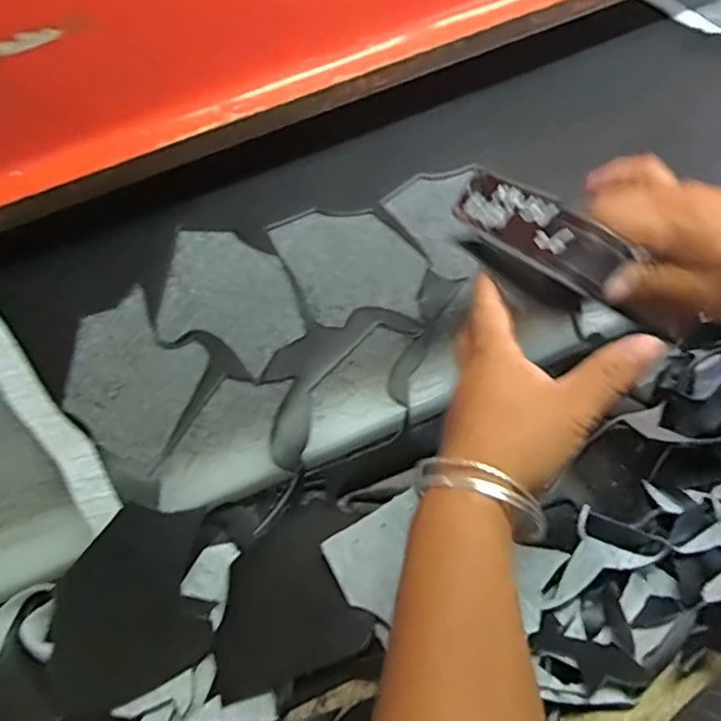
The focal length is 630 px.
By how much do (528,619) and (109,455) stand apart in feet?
0.945

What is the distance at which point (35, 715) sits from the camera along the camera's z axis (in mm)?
382

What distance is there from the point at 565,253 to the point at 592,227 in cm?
1.9

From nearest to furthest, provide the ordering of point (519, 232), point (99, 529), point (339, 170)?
point (519, 232) → point (99, 529) → point (339, 170)

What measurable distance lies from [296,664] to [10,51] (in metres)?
0.410

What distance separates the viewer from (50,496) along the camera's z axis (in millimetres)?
424

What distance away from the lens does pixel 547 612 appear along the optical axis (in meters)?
0.383

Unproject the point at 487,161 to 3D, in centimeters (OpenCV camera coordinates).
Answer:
(11.3, -17.7, 56.3)

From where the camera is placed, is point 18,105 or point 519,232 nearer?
point 519,232

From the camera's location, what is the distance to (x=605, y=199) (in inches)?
14.60

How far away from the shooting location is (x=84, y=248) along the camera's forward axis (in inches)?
20.13

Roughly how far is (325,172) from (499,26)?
0.598ft

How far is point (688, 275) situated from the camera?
0.331m

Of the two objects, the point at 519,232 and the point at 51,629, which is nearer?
the point at 519,232

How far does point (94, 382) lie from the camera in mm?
461

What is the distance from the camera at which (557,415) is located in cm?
30.6

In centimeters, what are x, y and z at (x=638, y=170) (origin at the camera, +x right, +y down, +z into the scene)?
(16.9, -11.6, 38.5)

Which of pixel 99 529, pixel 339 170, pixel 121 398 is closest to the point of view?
pixel 99 529

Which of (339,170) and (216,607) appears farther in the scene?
(339,170)

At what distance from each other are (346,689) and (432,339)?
0.239 meters

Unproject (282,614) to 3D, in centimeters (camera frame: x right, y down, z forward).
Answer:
(-5.0, 16.2, 40.5)

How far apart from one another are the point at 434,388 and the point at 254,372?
0.427ft

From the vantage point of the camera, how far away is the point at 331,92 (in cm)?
50.0
